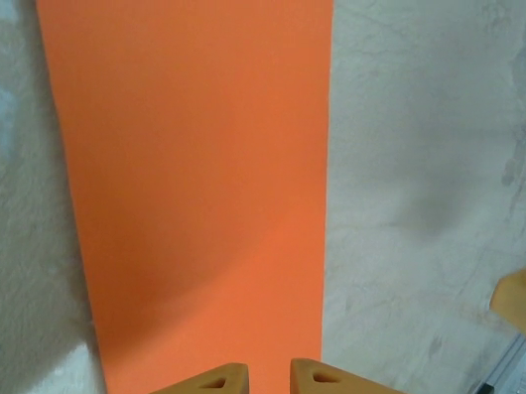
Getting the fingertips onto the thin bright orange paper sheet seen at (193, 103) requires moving 0.020 m left, 0.058 m up and 0.042 m forward.
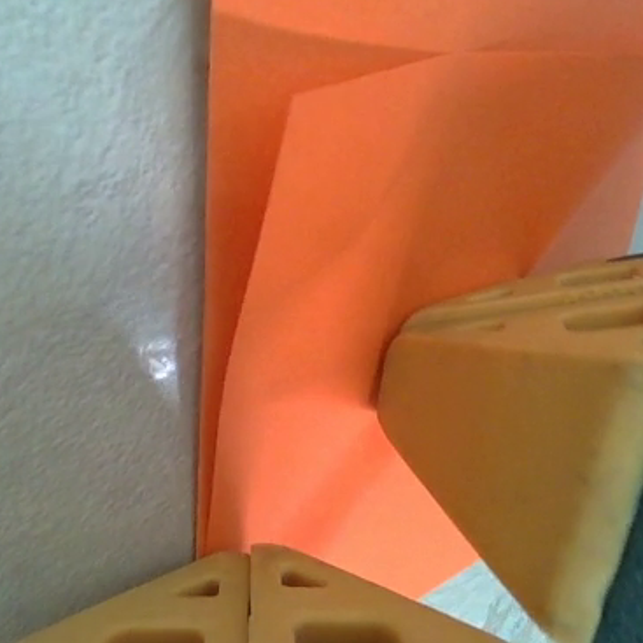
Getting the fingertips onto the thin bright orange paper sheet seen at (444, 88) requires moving 0.025 m right, 0.062 m up and 0.021 m forward.
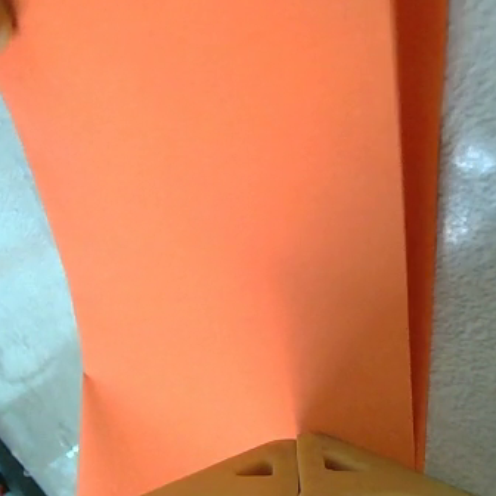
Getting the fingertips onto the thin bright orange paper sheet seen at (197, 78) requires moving 0.014 m left, 0.060 m up and 0.003 m forward.
